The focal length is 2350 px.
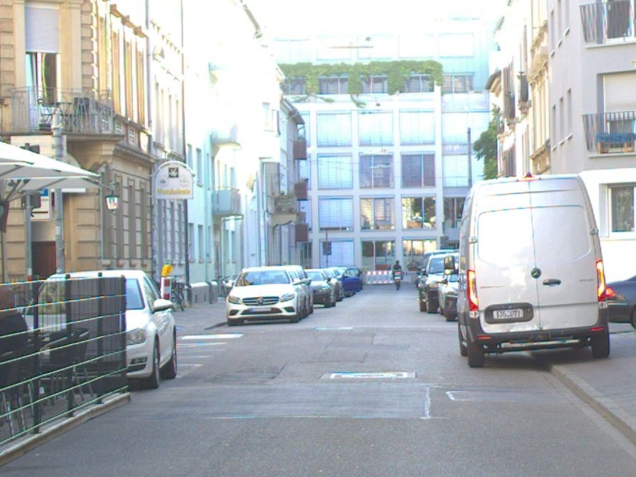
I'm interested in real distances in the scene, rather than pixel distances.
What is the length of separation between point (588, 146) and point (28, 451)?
4425 cm

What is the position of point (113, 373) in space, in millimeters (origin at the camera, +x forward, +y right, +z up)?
(23132, -2002, -1318)

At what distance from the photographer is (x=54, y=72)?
200ft

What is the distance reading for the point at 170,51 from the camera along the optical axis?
2734 inches

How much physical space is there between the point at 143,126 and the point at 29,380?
144 ft

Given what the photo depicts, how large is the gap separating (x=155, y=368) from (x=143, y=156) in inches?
1358

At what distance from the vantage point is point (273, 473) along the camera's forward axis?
57.5 ft

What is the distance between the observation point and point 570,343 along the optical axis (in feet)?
106

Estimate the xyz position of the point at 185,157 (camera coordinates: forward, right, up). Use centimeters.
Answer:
(7389, -413, 254)

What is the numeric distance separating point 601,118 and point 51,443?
39.4 m

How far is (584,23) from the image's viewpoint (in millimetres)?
64461

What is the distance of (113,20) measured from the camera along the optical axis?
56.4 m

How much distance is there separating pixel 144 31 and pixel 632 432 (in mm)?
43105

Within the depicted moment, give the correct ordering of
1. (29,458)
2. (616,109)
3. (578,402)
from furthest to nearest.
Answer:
(616,109)
(578,402)
(29,458)

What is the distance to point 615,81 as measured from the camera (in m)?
55.6

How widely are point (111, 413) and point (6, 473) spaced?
6.05 m

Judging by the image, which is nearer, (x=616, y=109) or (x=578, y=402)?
(x=578, y=402)

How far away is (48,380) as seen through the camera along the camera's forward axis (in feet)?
63.9

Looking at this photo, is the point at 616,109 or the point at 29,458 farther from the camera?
the point at 616,109

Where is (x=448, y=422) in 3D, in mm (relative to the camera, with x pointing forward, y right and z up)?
(22673, 1260, -1774)

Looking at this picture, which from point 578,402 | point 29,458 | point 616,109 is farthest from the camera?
point 616,109

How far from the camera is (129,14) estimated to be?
59.1 meters
